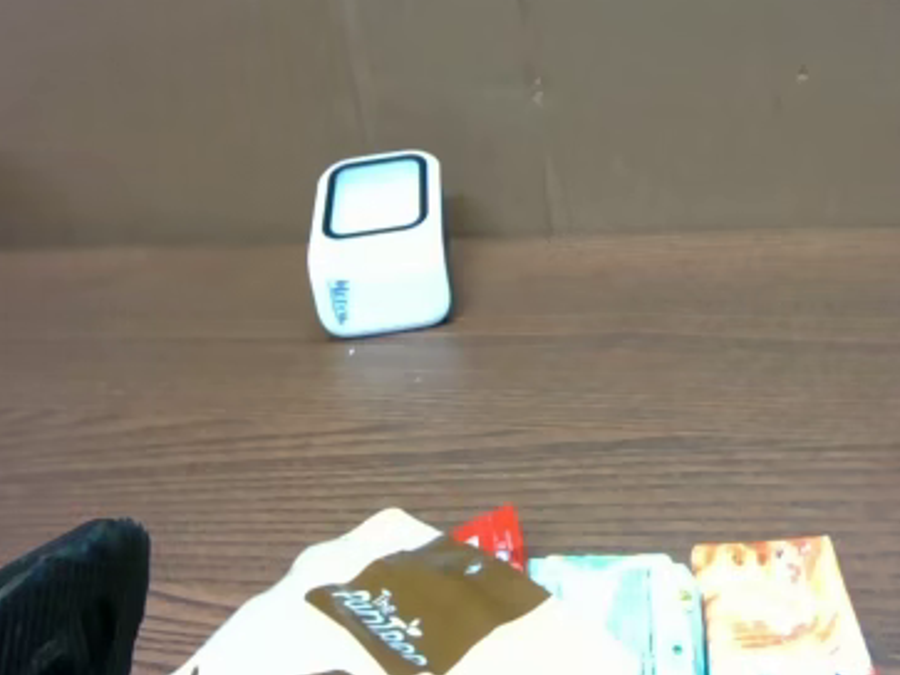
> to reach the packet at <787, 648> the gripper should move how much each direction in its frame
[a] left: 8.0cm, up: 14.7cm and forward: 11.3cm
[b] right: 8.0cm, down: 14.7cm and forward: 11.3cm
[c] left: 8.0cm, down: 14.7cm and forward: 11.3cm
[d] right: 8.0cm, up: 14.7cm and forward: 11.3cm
[b] right: 8.0cm, down: 14.7cm and forward: 11.3cm
